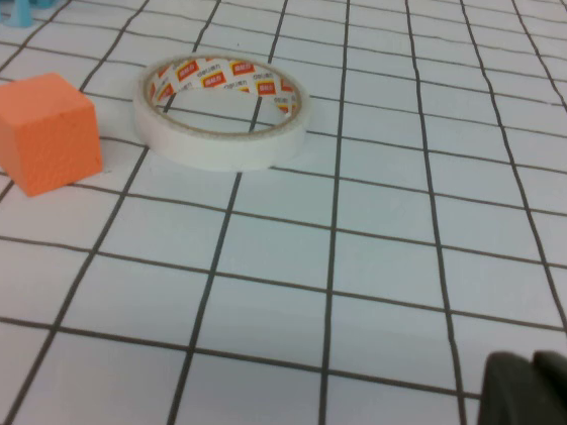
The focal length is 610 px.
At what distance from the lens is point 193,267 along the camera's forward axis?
256 millimetres

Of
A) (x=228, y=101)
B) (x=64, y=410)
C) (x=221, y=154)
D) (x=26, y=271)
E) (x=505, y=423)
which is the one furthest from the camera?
(x=228, y=101)

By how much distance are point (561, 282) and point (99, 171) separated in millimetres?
221

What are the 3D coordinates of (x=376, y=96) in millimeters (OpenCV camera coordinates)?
(60, -75, 397)

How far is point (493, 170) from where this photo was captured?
349 millimetres

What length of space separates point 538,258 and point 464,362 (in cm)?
8.4

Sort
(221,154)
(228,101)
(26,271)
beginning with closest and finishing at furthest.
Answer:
(26,271) < (221,154) < (228,101)

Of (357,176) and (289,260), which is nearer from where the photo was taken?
(289,260)

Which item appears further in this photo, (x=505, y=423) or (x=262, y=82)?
(x=262, y=82)

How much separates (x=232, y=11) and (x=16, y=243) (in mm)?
283

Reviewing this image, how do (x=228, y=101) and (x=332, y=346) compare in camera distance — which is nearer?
(x=332, y=346)

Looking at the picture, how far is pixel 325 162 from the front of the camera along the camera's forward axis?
1.087ft

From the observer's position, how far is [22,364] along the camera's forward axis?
0.682ft

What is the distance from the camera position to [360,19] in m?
0.490

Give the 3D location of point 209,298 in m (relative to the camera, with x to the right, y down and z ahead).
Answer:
(-0.030, 0.035, 0.243)

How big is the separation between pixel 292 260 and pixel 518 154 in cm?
17.6

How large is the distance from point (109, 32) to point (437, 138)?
0.226 meters

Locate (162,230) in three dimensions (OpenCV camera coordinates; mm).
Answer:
(-54, 8, 270)

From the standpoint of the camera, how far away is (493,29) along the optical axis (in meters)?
0.510

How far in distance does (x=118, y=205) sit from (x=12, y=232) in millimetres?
46

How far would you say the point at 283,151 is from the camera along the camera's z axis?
1.052ft

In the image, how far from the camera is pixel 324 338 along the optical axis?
9.31 inches

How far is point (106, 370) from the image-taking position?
21.1 centimetres
